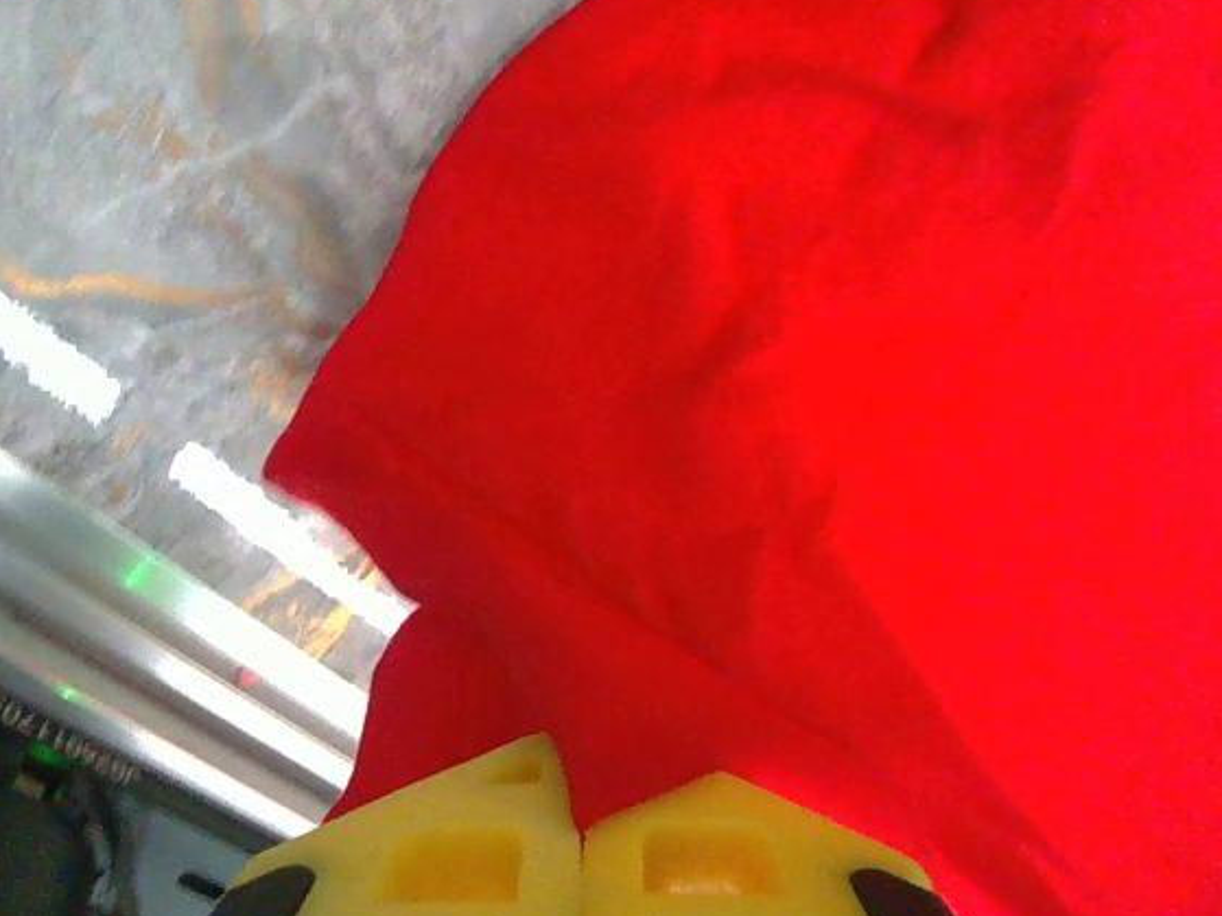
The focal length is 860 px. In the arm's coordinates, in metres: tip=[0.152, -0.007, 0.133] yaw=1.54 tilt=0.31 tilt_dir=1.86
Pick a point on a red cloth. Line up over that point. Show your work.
Red cloth: at (799, 370)
Spot straight below the gripper: (451, 490)
Error right in the image ≈ 0.087 m
Error up in the image ≈ 0.015 m
Image right, in the arm's axes = (cos(yaw), sin(yaw)) = (cos(1.54), sin(1.54)) = (0.031, 1.000)
Image up, in the arm's axes = (-sin(yaw), cos(yaw)) = (-1.000, 0.031)
Move = error right × image right + error up × image up = 0.087 × (0.031, 1.000) + 0.015 × (-1.000, 0.031) = (-0.012, 0.087) m
New position = tip + move = (0.152, -0.007) + (-0.012, 0.087) = (0.140, 0.080) m
Length of the move = √((-0.012)² + 0.087²) = 0.088 m
Lined up already (within 0.02 m)? 0.088 ≥ 0.02, so no
